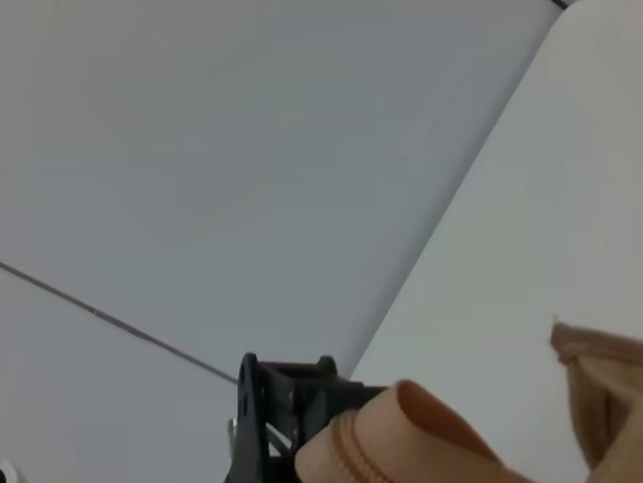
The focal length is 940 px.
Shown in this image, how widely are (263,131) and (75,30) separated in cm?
16.0

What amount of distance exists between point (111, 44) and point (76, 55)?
0.026 meters

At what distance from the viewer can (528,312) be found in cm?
62.0

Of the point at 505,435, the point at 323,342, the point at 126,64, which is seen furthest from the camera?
the point at 323,342

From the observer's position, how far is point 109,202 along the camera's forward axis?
27.83 inches

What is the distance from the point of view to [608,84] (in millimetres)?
667

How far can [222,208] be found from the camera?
73.7 cm

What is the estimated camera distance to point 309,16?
0.731 m

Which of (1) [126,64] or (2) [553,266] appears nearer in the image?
(2) [553,266]

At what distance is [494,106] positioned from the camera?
0.795 meters

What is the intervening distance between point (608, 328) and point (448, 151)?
27.6 centimetres

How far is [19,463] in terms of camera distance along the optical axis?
2.352 feet

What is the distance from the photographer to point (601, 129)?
0.647 meters

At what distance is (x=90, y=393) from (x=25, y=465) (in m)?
0.072

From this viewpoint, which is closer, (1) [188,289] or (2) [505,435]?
(2) [505,435]

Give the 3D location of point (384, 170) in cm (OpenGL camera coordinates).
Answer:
(5.2, 5.9, -77.4)

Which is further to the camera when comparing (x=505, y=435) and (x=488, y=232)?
(x=488, y=232)

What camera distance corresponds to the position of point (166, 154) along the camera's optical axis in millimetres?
714

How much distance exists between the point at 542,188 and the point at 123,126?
31.0cm

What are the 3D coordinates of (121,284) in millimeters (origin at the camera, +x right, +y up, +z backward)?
(-154, -34, -722)

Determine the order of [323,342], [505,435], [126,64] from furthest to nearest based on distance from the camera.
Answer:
[323,342] > [126,64] > [505,435]

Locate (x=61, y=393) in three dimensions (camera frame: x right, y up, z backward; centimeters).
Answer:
(-20.0, -11.7, -72.1)

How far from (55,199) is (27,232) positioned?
3.2 cm
